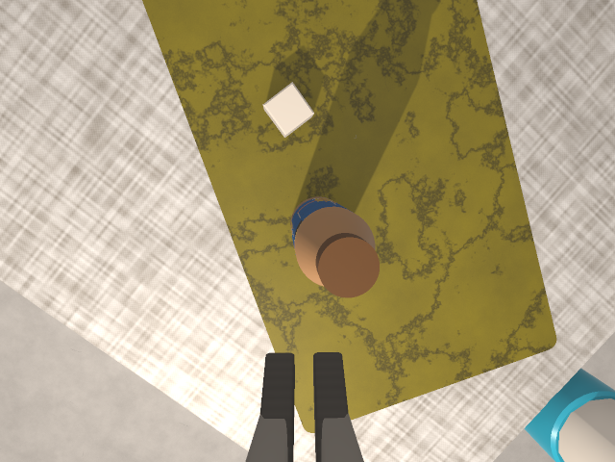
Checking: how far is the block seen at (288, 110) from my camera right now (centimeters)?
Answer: about 29.2 cm
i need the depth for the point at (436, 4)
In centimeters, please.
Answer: about 31.4 cm
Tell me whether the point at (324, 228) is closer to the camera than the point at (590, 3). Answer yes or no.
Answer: yes
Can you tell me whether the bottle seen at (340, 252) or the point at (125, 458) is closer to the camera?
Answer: the bottle seen at (340, 252)
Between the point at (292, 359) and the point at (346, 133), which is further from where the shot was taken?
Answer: the point at (346, 133)
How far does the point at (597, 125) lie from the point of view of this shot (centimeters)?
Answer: about 34.0 cm
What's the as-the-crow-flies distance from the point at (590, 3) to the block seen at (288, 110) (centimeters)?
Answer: about 26.8 cm
